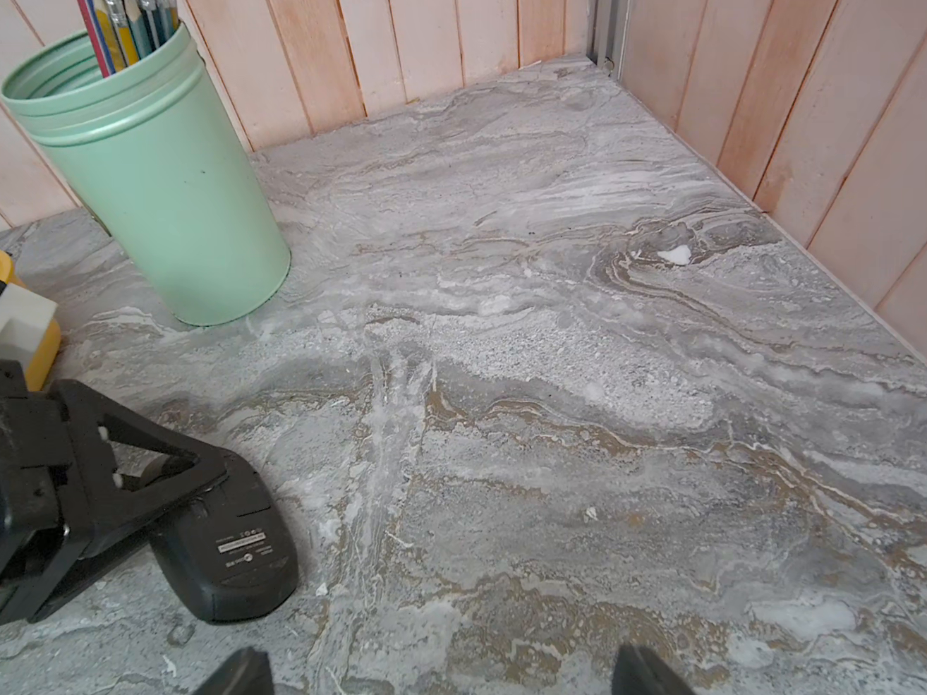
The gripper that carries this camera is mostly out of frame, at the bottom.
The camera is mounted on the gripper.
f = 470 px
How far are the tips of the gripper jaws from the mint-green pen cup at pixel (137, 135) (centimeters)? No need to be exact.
Around 32cm to the mint-green pen cup at pixel (137, 135).
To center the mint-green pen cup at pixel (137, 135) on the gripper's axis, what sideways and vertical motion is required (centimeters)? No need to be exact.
To center the mint-green pen cup at pixel (137, 135) on the tool axis, the gripper moves 18cm left and 9cm up.
